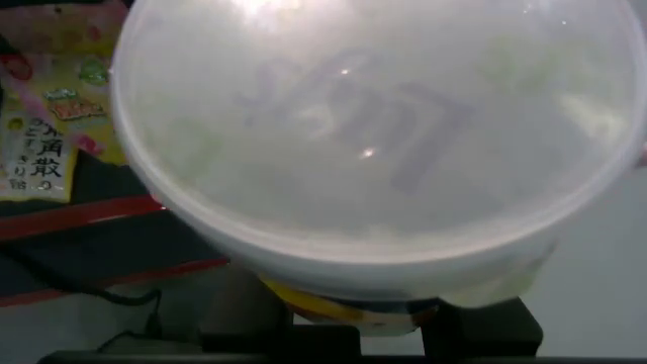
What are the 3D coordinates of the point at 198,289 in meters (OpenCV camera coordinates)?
(-0.367, 0.328, 1.006)

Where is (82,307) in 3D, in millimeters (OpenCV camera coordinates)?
(-689, 367, 963)

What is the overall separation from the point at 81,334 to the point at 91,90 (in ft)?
2.747

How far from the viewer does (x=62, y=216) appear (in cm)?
56.1

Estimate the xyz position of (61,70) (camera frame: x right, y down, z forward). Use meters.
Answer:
(-0.343, -0.149, 0.440)

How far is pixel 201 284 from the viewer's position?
3.309 feet

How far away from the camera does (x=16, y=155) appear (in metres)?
0.566

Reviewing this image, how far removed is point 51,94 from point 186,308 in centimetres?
73.3

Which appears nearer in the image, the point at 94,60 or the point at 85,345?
the point at 94,60

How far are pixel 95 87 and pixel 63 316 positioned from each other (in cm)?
85.4

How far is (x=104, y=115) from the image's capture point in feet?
1.546

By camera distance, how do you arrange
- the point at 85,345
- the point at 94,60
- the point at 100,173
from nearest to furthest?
the point at 94,60 < the point at 100,173 < the point at 85,345

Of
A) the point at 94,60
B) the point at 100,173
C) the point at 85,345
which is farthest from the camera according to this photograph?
the point at 85,345

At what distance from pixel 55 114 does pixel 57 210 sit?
0.179 metres

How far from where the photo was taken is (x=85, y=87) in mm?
445

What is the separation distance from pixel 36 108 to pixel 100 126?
0.269 ft

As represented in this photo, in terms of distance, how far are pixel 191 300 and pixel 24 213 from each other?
548mm

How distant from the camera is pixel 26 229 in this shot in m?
0.563

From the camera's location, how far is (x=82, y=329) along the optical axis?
949mm

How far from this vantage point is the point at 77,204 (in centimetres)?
56.5

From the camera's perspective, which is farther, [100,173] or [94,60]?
[100,173]

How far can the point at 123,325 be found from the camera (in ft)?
3.138
